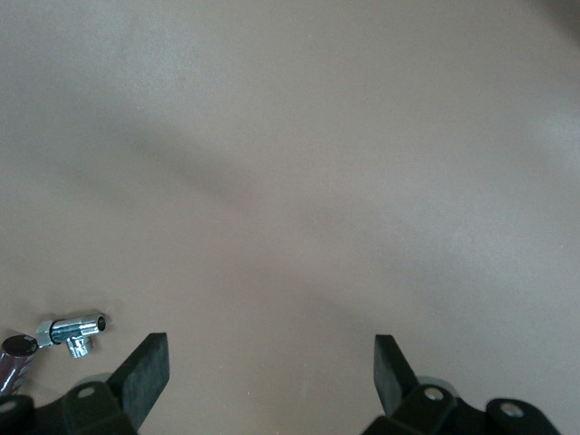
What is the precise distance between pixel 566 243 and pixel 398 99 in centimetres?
22.0

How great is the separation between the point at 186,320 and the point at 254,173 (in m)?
0.163

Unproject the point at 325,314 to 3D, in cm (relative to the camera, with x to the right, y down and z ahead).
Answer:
(3.3, 9.4, 35.3)

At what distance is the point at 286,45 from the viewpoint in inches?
11.72

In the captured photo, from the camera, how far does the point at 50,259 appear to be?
1.103 feet

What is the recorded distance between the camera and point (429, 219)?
0.333 metres

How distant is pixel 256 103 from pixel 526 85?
0.238m

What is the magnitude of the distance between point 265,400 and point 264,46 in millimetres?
349

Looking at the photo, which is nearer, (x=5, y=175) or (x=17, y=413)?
(x=17, y=413)

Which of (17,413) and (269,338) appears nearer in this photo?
(17,413)

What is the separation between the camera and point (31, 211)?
0.326m

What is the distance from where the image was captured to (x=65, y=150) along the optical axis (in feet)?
1.030

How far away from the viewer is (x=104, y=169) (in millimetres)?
318

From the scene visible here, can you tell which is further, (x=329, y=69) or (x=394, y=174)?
(x=394, y=174)

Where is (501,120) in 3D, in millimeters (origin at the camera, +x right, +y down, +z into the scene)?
(188, -90, 314)

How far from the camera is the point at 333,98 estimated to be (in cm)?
30.7

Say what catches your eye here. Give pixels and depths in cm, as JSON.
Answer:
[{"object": "metal fitting", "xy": [75, 331], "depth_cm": 33.3}]

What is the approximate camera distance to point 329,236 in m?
0.335
